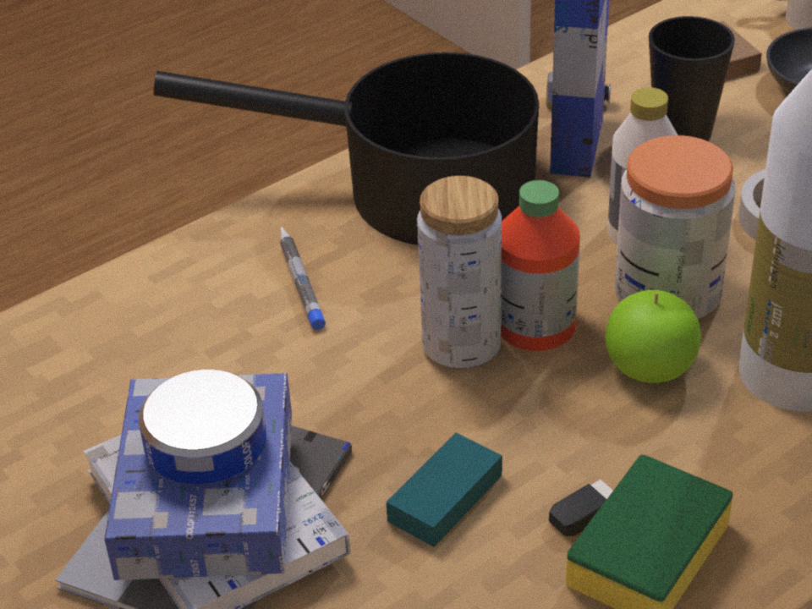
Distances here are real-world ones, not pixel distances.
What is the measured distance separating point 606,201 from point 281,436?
1.487 ft

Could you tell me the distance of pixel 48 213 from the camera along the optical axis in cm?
298.8

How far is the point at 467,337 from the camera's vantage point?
123.0cm

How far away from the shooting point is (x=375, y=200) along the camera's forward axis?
4.514 ft

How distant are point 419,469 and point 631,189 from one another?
0.927 feet

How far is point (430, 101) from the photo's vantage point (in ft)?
4.830

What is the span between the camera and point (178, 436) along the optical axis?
3.469ft

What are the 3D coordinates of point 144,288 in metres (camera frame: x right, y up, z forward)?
(-0.224, 0.014, 1.350)

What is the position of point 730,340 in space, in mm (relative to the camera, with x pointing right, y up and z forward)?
(261, -29, 1273)

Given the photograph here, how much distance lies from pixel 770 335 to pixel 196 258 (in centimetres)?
50.1

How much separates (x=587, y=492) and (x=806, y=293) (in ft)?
0.698

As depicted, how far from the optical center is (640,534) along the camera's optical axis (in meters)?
1.076

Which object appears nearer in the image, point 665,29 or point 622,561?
point 622,561

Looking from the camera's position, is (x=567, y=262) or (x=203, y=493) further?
(x=567, y=262)

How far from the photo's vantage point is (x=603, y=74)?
1.463m

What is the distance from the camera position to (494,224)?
118.2 centimetres

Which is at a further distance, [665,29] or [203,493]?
[665,29]
